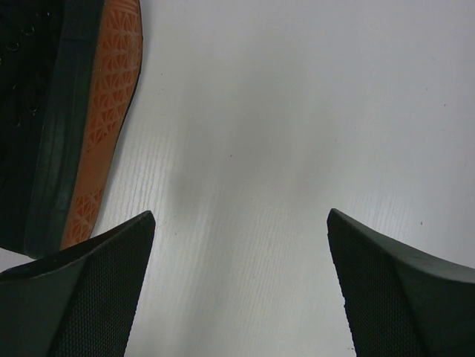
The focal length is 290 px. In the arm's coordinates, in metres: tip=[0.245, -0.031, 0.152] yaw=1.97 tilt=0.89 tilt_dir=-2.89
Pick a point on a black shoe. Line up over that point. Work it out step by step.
Black shoe: at (71, 52)
Going straight down, the gripper lands at: (215, 198)
Offset right in the image ≈ -0.099 m
Offset up in the image ≈ 0.100 m
Image right, in the arm's axes = (cos(yaw), sin(yaw)) = (cos(1.97), sin(1.97)) = (-0.389, 0.921)
Image up, in the arm's axes = (-sin(yaw), cos(yaw)) = (-0.921, -0.389)
Move = offset right × image right + offset up × image up = -0.099 × (-0.389, 0.921) + 0.100 × (-0.921, -0.389) = (-0.054, -0.130) m
New position = tip + move = (0.245, -0.031) + (-0.054, -0.130) = (0.191, -0.161) m
Distance to move = √((-0.054)² + (-0.130)²) = 0.141 m
Lined up before the move (within 0.02 m)? 0.141 ≥ 0.02, so no
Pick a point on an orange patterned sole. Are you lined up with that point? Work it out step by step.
Orange patterned sole: at (117, 61)
Going straight down, the gripper lands at: (215, 198)
Offset right in the image ≈ -0.078 m
Offset up in the image ≈ 0.107 m
Image right, in the arm's axes = (cos(yaw), sin(yaw)) = (cos(1.97), sin(1.97)) = (-0.389, 0.921)
Image up, in the arm's axes = (-sin(yaw), cos(yaw)) = (-0.921, -0.389)
Move = offset right × image right + offset up × image up = -0.078 × (-0.389, 0.921) + 0.107 × (-0.921, -0.389) = (-0.068, -0.113) m
New position = tip + move = (0.245, -0.031) + (-0.068, -0.113) = (0.177, -0.144) m
Distance to move = √((-0.068)² + (-0.113)²) = 0.132 m
Lined up (within 0.02 m)? 0.132 ≥ 0.02, so no
